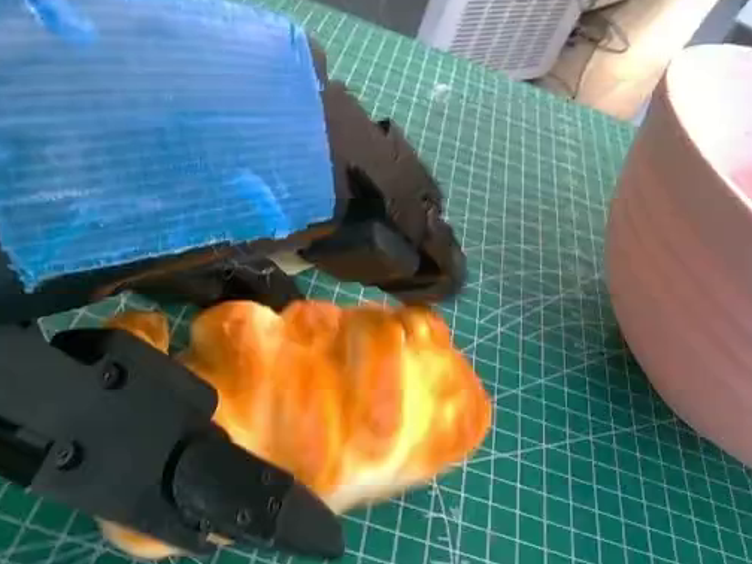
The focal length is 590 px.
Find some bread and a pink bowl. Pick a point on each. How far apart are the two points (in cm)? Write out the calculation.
Bread: pixel (360, 400), depth ~ 14.0 cm
Pink bowl: pixel (715, 211), depth ~ 16.3 cm
Offset in the image plane ~ 11.3 cm
Depth offset = 16.3 - 14.0 = 2.3 cm
Straight-line distance = sqrt(offset in the image plane**2 + depth offset**2) = sqrt(11.3**2 + 2.3**2) = 11.5 cm
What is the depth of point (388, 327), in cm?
14.8
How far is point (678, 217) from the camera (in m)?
0.178
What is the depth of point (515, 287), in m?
0.256
